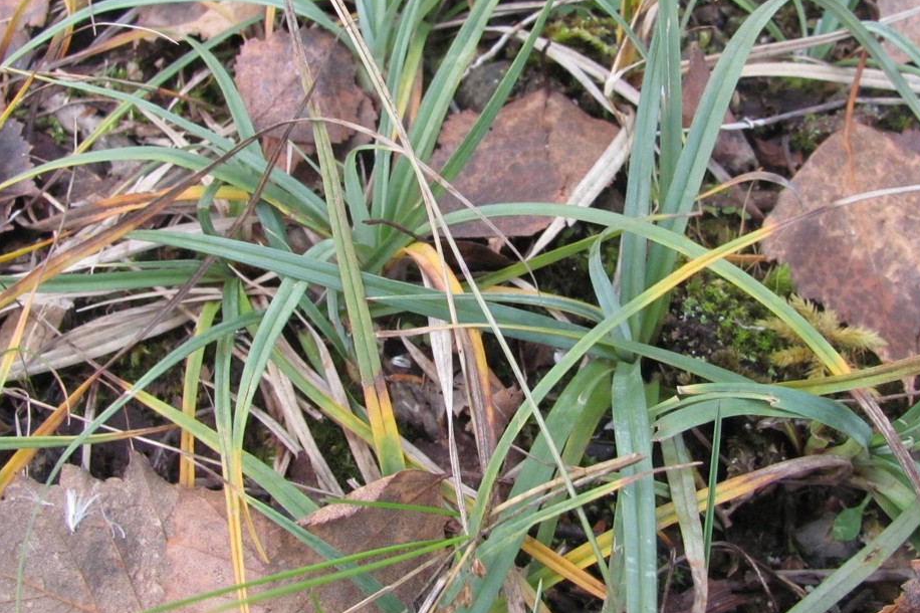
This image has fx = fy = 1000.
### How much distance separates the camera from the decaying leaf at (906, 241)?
17.7 cm

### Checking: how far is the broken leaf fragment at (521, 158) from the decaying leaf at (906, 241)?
7.0 cm

